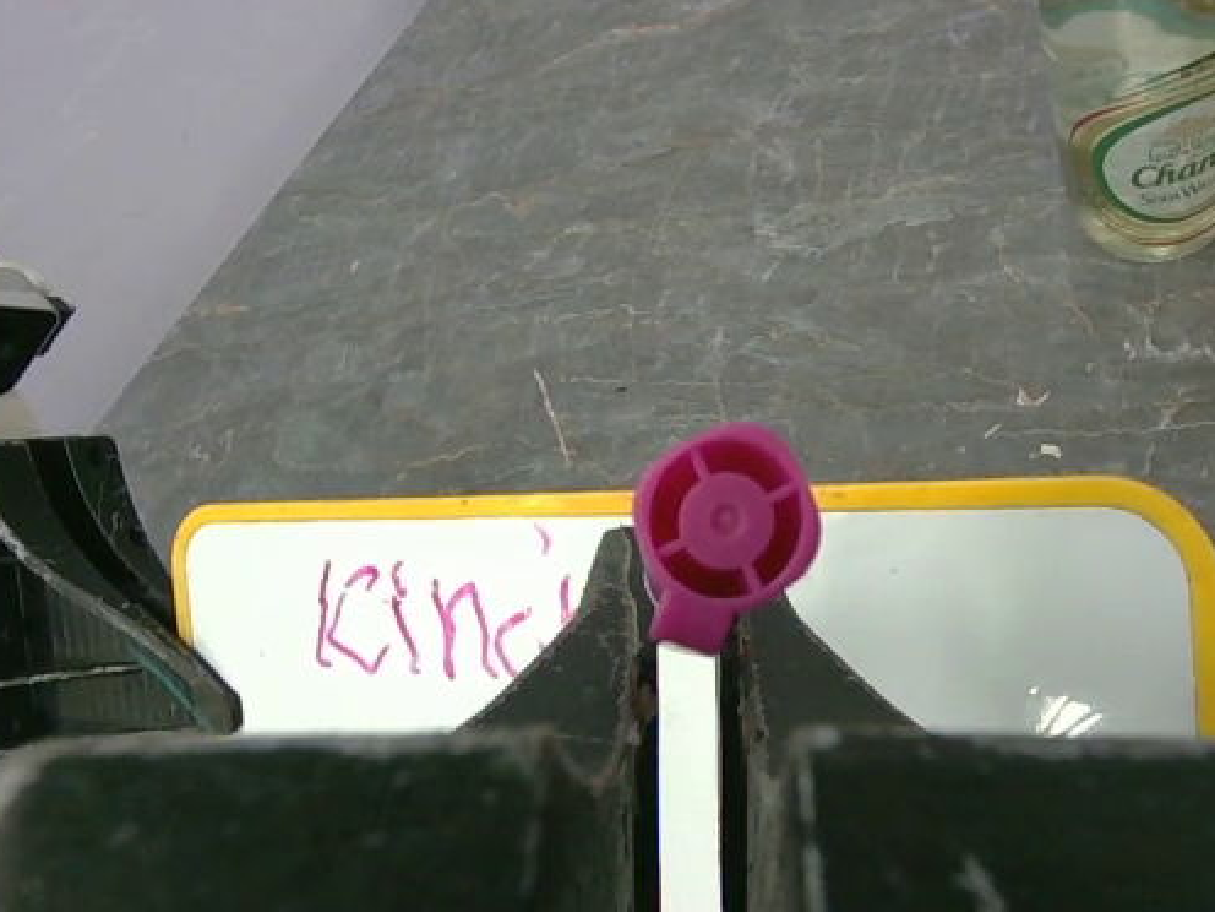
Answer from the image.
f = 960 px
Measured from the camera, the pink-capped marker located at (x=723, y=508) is 9 centimetres away.
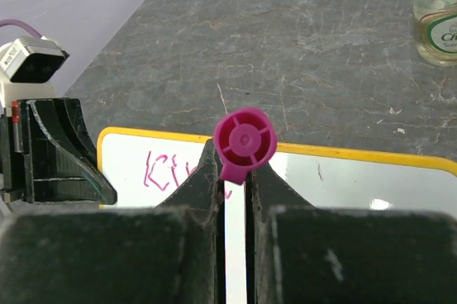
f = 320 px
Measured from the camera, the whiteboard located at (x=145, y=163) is 28 centimetres away.
